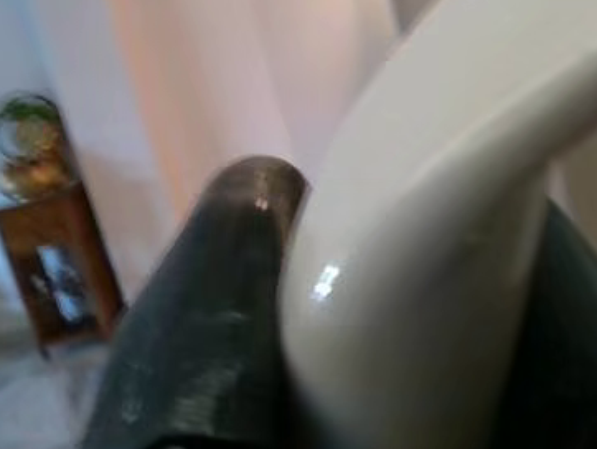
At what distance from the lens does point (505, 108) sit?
6.3 cm

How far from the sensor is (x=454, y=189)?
0.217 ft

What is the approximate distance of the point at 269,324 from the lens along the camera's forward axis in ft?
0.21

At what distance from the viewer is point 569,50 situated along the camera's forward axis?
6.0cm

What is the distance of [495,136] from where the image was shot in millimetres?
64

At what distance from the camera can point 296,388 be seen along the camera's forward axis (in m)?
0.06

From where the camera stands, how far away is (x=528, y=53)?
6.3 cm

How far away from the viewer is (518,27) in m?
0.07
